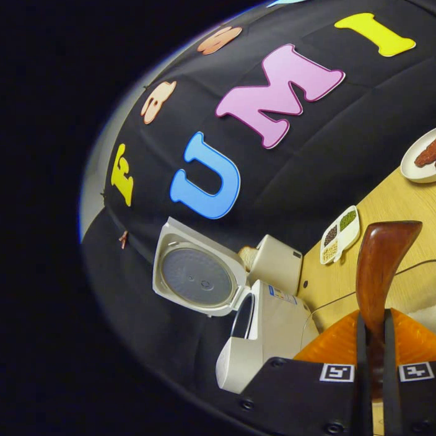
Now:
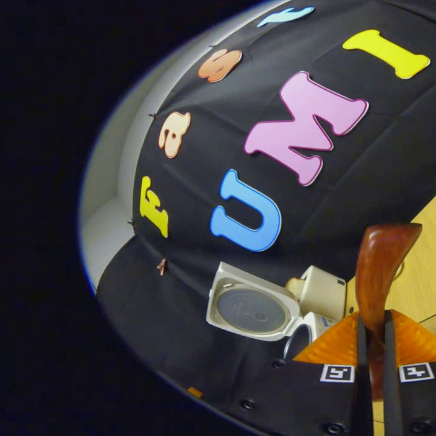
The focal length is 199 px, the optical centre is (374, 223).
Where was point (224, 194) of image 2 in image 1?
[187, 157]
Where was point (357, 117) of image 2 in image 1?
[332, 85]
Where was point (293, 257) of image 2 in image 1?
[248, 225]
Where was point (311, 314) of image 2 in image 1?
[257, 283]
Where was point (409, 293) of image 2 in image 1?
hidden
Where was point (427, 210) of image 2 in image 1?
[391, 176]
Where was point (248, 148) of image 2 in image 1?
[218, 111]
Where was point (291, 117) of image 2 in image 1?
[267, 83]
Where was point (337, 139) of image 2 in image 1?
[307, 104]
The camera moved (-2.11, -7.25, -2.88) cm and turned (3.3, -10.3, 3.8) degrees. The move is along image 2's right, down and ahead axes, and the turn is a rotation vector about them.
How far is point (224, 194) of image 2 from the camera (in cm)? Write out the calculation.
In image 1: (187, 157)
Lens distortion: too large to triangulate
Depth ≈ 60.8 cm
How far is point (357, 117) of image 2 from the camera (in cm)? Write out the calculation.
In image 1: (332, 85)
Lens distortion: too large to triangulate
Depth ≈ 52.0 cm
